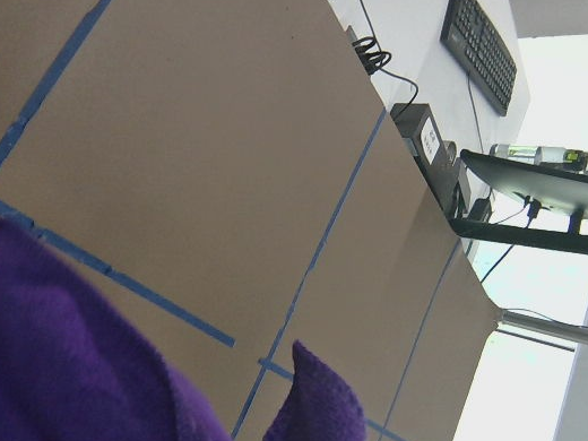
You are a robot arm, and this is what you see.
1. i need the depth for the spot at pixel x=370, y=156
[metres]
0.768 metres
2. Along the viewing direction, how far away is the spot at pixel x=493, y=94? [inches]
52.2 inches
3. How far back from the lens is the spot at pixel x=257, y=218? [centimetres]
59.9 centimetres
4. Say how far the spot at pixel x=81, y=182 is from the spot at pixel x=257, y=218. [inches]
8.5 inches
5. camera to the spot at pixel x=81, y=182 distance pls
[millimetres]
429 millimetres
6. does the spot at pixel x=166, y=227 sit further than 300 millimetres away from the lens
yes
